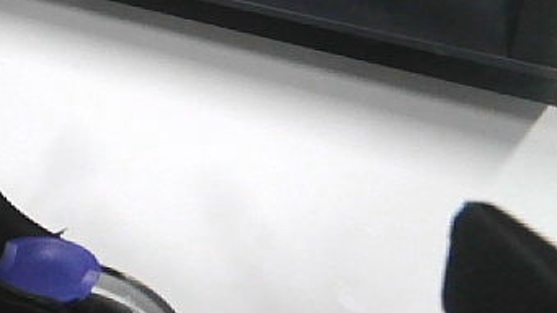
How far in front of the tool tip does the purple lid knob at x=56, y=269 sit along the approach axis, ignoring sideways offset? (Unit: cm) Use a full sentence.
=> Only counting the approach direction, the purple lid knob at x=56, y=269 is forward of the fingertip plane by 27.0 cm.
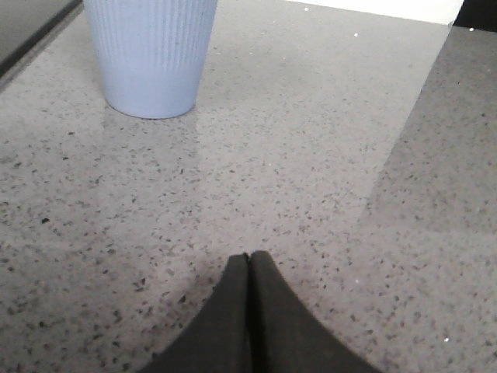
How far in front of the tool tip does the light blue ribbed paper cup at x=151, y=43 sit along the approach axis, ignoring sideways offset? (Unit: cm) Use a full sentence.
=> Only counting the approach direction, the light blue ribbed paper cup at x=151, y=43 is forward of the fingertip plane by 11.2 cm.
